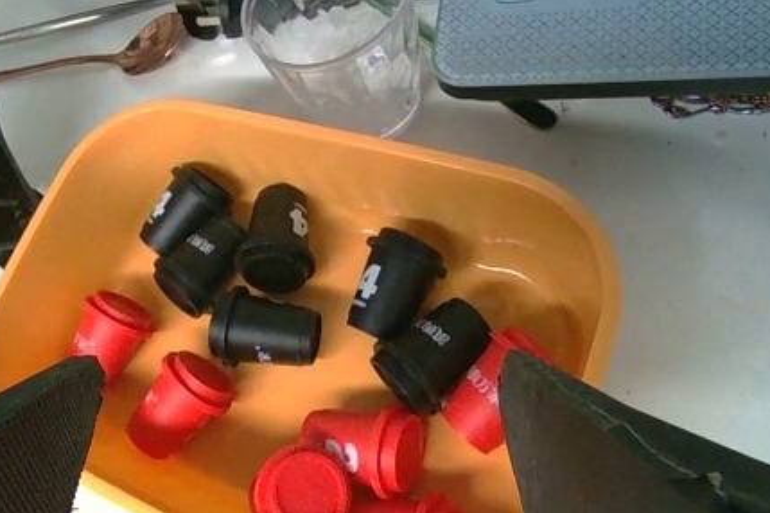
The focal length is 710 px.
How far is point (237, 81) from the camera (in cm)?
39.3
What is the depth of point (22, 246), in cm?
31.4
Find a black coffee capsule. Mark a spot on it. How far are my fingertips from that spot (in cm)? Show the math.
Where the fingertips would meet: at (272, 375), depth ≈ 14.9 cm
Black coffee capsule: at (428, 357), depth ≈ 27.0 cm
Forward = object depth - fingertip depth = 27.0 - 14.9 = 12.1 cm
Right of the fingertips ≈ 5.5 cm
Down from the fingertips ≈ 0.8 cm
Total distance = √(forward² + right² + down²) = √(12.1² + 5.5² + 0.8²) = 13.3 cm
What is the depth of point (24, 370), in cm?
31.7
